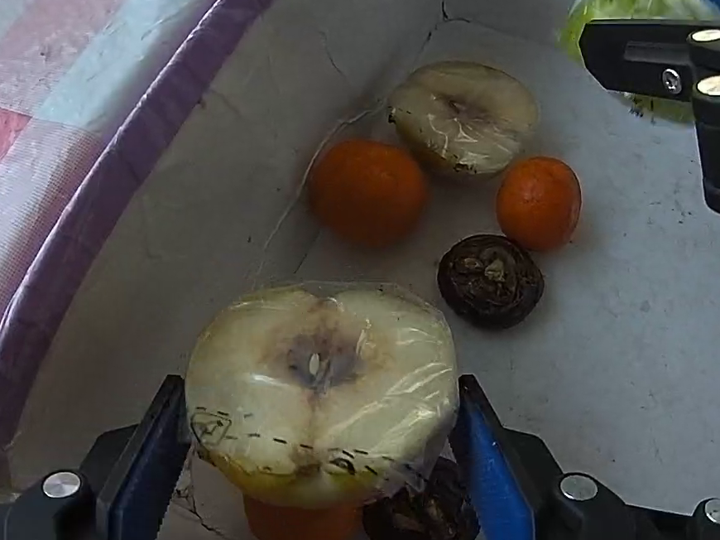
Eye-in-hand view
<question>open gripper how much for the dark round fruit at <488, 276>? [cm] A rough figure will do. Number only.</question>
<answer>4</answer>
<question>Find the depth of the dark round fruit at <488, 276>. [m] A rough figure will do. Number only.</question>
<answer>0.18</answer>
